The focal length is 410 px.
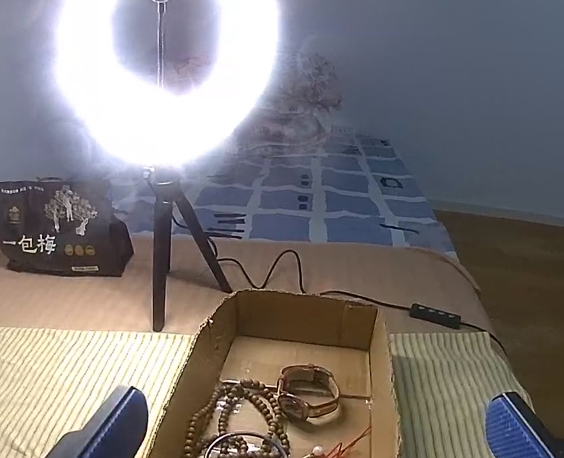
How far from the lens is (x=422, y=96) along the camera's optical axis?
162.4 centimetres

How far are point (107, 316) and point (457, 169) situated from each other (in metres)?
1.664

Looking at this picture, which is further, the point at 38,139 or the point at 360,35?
the point at 360,35

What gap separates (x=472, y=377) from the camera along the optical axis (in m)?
0.399

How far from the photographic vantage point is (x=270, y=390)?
15.11 inches

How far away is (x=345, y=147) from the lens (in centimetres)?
143.7

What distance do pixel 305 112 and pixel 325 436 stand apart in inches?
40.09

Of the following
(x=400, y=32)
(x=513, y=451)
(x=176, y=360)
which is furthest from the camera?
(x=400, y=32)

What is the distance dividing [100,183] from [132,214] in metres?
0.287

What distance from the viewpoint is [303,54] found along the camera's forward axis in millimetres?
1170

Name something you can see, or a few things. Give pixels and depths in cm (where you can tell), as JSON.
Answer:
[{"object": "small tripod", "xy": [163, 247], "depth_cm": 48.6}, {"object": "watch", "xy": [310, 393]}, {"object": "dark bag", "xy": [60, 227], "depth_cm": 56.2}, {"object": "lit ring light", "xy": [167, 54]}]

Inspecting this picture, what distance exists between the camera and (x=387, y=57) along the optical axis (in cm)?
157.4

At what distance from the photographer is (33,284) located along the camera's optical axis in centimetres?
55.6

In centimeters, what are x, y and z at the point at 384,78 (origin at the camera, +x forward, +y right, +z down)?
(161.3, 42.2, -64.5)

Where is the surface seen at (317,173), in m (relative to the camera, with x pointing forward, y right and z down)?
(1.124, 0.097, -0.153)

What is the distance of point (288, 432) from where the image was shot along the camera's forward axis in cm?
33.9

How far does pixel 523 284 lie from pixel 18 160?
160.4 centimetres

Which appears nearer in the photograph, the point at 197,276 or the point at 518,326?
the point at 197,276
